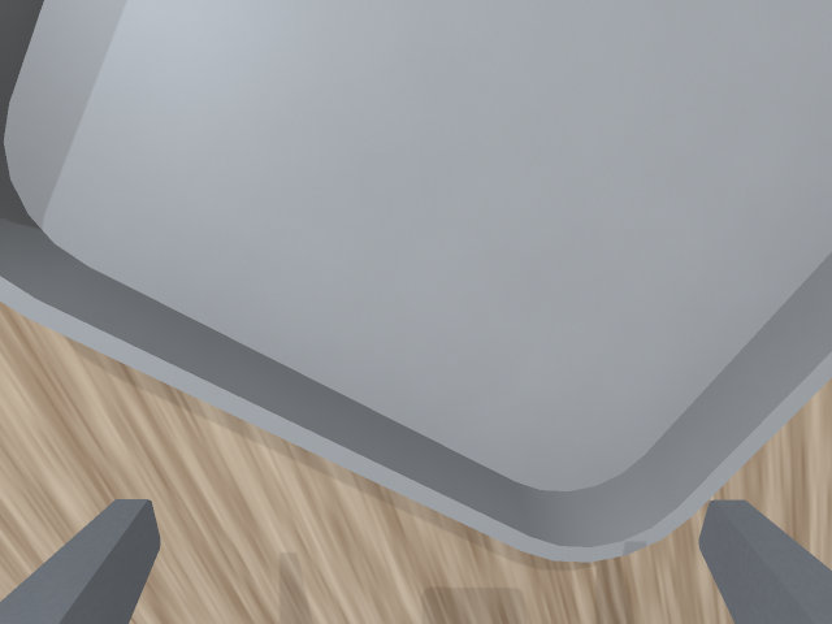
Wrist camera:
Along the line the hand is pointing, how far ahead of the fingertips does the tray at pixel (442, 234) lie? Reply in plain English.
Answer: 7.2 cm from the fingertips.
The spot at pixel (43, 372), left of the hand or right of it? Reply in plain English.
Answer: Should be left.
Should the hand be moved left or right to match up with the spot at pixel (55, 209)? Reply in plain English.
Answer: Left, I think.
Along the viewing direction, how far away is the spot at pixel (55, 209)? Reply in plain English.
Answer: I'd estimate 15.5 cm.
Am I, at my fingertips, closer than 8.9 cm to the spot at pixel (112, 213)?
Answer: no
Tell me how to nudge the arm so it's aiming right at the tray at pixel (442, 234). Reply in plain English.
Answer: That's 0.5 cm to the right and 3.4 cm up.
How deep is the spot at pixel (43, 372) relative to the fingertips, in the gripper's pointing direction? Reply in plain English.
Answer: It's 7.0 cm.
